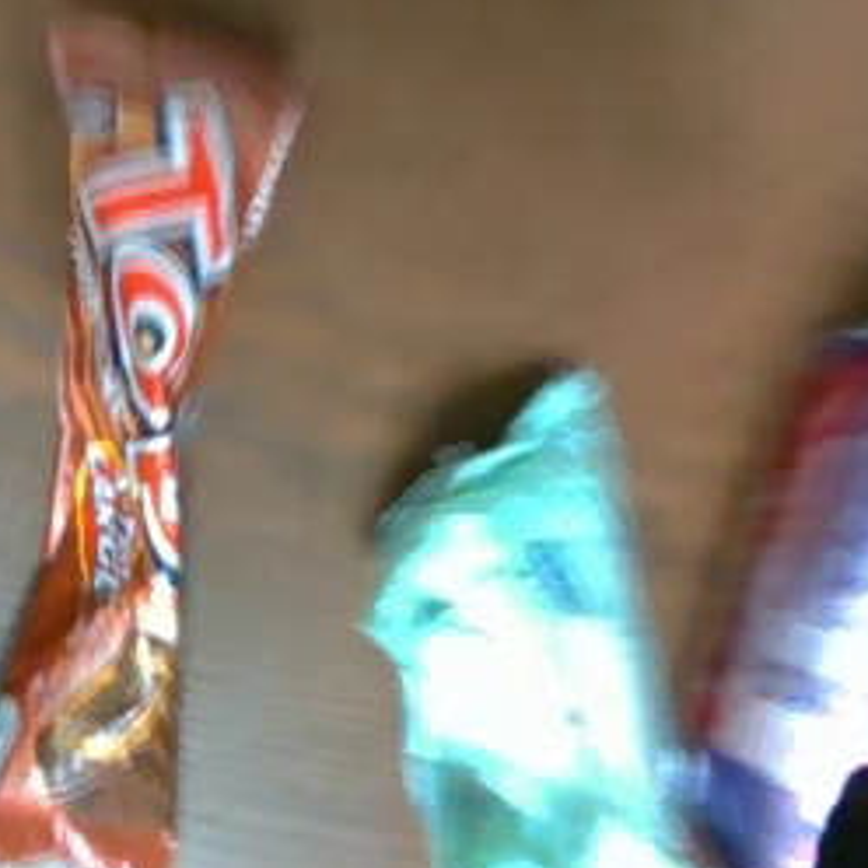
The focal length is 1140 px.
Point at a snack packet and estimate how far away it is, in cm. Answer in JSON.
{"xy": [180, 106], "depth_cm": 21.0}
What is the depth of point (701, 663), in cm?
27.7
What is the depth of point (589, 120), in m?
0.256
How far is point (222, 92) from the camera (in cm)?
21.4
